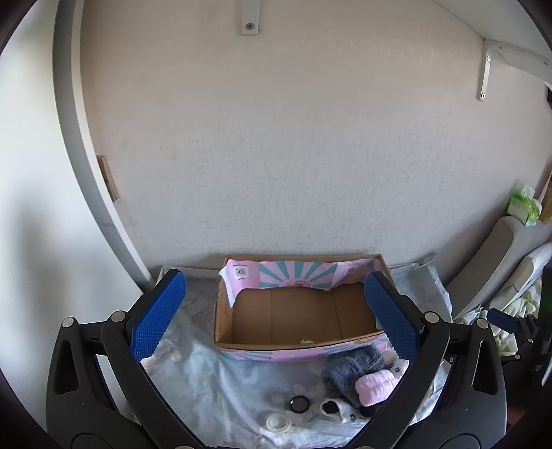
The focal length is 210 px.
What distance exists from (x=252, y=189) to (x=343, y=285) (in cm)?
31.7

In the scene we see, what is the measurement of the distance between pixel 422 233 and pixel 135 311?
55.5 centimetres

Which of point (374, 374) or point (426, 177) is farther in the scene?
point (426, 177)

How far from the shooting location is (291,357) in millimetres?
310

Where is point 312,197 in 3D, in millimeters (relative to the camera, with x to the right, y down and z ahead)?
(57, -27, 333)

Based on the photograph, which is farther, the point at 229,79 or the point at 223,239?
the point at 223,239

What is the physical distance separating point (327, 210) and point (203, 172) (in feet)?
0.689

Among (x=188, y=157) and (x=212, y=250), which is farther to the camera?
(x=212, y=250)

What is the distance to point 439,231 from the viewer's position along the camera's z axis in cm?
43.9

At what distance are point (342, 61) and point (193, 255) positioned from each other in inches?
15.99

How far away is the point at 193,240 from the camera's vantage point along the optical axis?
36.2 centimetres

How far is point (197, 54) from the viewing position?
0.612 feet

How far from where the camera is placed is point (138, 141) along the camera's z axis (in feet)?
0.791

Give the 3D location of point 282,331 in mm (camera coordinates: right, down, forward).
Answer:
(12, 235, 385)

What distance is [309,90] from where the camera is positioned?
0.756 ft

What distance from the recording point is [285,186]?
1.034ft

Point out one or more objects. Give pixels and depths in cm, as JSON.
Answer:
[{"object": "box", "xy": [297, 311], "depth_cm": 42.0}]

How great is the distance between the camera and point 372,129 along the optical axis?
0.877 ft
